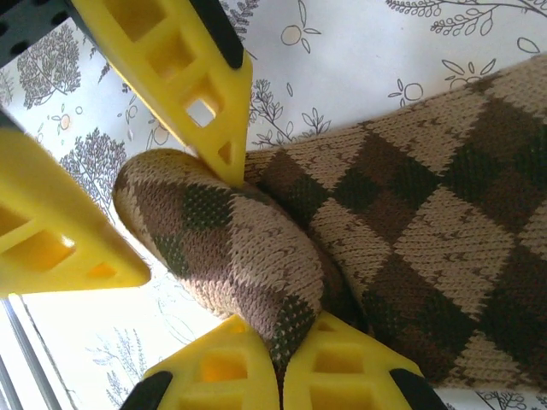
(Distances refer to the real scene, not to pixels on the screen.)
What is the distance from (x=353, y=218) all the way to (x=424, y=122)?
1.35 inches

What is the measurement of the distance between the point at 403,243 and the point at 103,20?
0.090 m

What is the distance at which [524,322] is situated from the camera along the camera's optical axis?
0.077 metres

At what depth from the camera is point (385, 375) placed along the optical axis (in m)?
0.060

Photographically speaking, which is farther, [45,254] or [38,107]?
[38,107]

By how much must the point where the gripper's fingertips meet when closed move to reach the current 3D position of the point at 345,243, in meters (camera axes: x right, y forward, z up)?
(0.019, 0.005, 0.024)

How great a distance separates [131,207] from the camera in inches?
3.38

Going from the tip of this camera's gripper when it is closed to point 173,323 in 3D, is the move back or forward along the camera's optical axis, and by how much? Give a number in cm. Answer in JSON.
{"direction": "forward", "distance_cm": 4.9}

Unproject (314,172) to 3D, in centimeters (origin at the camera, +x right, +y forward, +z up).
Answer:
(1.2, 10.6, 1.0)

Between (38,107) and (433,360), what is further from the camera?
(38,107)

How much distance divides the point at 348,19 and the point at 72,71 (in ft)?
0.535

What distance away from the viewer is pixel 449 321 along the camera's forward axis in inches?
3.25

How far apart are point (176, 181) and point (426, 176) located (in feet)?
0.221

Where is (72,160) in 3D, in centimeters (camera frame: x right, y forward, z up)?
(-11.4, 18.5, 2.5)

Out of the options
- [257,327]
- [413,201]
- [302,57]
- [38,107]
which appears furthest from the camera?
[38,107]

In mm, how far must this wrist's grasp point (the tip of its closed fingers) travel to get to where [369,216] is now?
42

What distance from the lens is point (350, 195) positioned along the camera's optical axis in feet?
0.330

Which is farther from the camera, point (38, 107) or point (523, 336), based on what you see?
point (38, 107)

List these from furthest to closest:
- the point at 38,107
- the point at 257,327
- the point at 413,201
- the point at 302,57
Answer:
the point at 38,107 > the point at 302,57 > the point at 413,201 > the point at 257,327

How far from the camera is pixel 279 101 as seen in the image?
127mm

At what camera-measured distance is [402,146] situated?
3.82 inches

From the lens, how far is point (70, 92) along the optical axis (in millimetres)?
191

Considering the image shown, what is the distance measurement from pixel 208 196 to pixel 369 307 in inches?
2.07

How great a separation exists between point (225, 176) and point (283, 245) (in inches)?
1.13

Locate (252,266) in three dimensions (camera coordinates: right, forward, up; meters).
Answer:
(-0.005, 0.074, -0.014)

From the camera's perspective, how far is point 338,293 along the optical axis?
0.286ft

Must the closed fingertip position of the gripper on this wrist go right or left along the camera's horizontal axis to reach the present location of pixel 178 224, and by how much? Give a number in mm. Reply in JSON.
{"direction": "left", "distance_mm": 25}
